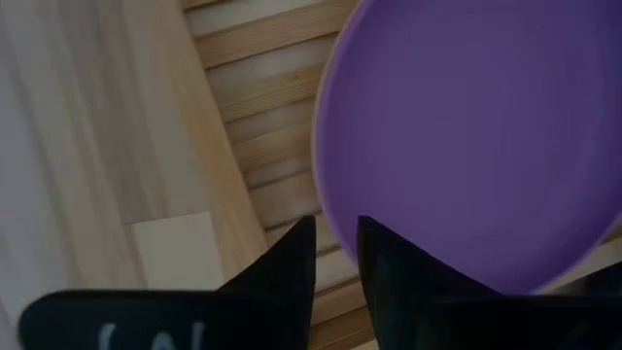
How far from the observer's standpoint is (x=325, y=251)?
0.195 meters

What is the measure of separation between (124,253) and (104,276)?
0.018 meters

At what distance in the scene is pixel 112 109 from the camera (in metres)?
0.156

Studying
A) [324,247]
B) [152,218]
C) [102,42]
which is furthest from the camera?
[324,247]

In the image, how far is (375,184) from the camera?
0.545ft

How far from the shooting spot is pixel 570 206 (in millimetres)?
188

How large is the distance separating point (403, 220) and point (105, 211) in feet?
0.530

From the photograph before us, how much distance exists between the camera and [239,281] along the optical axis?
0.207 ft

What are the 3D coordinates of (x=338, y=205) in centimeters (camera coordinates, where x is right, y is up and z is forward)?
(1.3, -1.4, 15.6)

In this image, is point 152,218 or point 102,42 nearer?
point 102,42

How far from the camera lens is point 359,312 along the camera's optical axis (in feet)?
0.678

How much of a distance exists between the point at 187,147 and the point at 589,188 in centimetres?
23.2

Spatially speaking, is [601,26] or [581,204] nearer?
[601,26]

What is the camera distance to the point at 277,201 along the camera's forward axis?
0.182m

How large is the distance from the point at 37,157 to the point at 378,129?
0.170 meters

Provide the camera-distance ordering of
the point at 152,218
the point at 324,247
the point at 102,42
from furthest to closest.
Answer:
the point at 324,247
the point at 152,218
the point at 102,42

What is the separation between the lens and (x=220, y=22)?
6.02 inches

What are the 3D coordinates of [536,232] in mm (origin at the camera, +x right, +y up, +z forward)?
(137, -33, 191)

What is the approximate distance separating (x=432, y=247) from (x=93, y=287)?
19.6 centimetres

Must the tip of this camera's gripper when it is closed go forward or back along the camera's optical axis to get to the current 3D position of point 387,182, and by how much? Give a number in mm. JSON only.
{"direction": "forward", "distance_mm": 59}

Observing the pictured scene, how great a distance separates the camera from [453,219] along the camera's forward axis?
0.612 ft

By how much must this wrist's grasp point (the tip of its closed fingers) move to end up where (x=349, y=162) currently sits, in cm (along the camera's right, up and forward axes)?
(0.8, 2.7, 5.0)

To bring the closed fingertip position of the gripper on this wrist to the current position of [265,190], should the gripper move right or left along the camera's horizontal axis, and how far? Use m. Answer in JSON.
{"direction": "left", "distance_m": 0.037}

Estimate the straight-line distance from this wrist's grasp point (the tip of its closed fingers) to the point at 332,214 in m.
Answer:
0.043

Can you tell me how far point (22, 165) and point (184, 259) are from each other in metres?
0.091

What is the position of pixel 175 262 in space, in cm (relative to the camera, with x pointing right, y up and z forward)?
(-8.0, -4.9, 18.2)

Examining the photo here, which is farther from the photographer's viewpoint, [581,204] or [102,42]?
[581,204]
